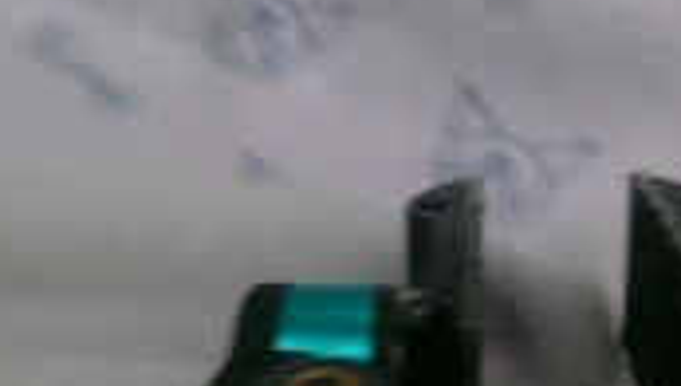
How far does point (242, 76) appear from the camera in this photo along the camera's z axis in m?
0.170

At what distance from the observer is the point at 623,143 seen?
0.514 feet

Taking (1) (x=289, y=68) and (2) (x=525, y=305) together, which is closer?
(2) (x=525, y=305)

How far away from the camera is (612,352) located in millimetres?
124

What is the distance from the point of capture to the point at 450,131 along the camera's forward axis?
0.160 m

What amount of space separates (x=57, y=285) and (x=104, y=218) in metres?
0.014

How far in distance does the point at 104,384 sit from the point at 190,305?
0.018 meters

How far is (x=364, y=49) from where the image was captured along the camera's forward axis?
0.171m

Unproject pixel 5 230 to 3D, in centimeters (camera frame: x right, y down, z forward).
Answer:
(-5.7, 0.7, 15.8)

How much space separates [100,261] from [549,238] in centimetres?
7.6

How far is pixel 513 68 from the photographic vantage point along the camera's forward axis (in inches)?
6.43

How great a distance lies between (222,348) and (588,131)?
0.252 feet

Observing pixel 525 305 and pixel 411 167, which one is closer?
pixel 525 305

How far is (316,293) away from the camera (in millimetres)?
86

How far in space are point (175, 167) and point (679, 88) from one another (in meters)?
0.097

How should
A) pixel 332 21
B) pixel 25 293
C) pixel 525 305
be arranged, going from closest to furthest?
pixel 525 305 < pixel 25 293 < pixel 332 21

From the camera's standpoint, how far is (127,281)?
15.1cm

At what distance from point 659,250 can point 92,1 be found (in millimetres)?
132

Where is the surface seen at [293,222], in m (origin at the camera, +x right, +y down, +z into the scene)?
(-0.007, 0.005, 0.145)

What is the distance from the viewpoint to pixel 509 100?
0.161m

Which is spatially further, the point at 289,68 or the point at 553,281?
the point at 289,68

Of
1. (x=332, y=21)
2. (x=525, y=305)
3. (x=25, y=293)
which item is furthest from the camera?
(x=332, y=21)

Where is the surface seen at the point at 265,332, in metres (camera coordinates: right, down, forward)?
(-0.007, 0.013, 0.083)
